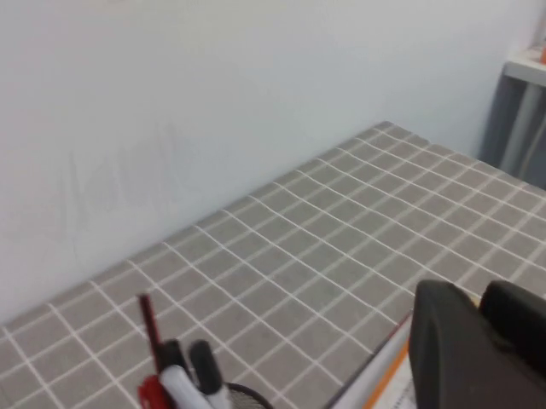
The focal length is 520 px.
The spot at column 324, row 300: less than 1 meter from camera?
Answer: yes
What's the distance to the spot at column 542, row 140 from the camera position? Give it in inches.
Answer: 49.4 inches
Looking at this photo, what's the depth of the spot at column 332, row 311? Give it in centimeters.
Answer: 54.7 centimeters
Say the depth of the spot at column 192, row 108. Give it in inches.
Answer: 23.0 inches
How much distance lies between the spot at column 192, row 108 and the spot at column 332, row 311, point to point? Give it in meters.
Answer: 0.273 meters
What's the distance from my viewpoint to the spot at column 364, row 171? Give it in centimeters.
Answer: 77.0 centimeters
